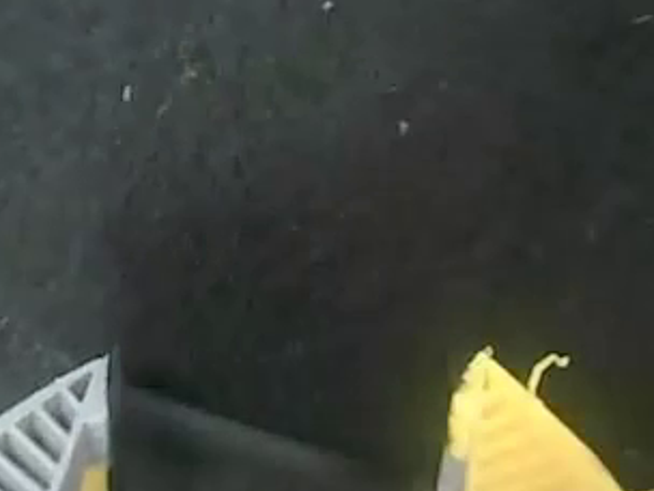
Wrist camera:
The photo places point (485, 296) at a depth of 13.8 centimeters.
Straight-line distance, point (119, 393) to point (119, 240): 2.0 centimeters.
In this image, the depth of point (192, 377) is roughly 13.3 centimeters.
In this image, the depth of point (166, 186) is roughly 12.9 centimeters.
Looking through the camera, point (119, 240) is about 12.9 centimeters away.
